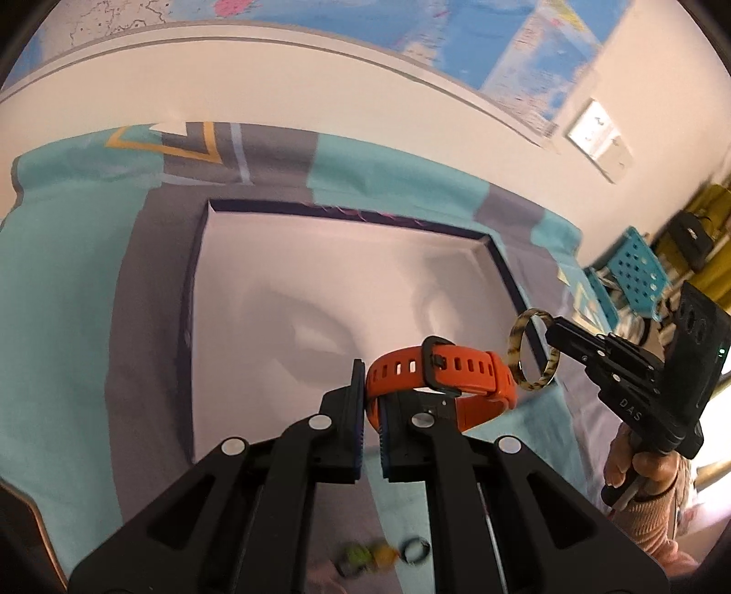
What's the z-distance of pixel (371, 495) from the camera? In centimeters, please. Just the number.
14.8

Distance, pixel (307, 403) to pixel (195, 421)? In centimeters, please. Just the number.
7.3

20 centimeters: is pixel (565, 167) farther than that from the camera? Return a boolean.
True

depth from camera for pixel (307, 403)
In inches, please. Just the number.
6.5

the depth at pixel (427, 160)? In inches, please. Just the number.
12.7

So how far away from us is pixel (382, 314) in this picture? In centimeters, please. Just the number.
22.4

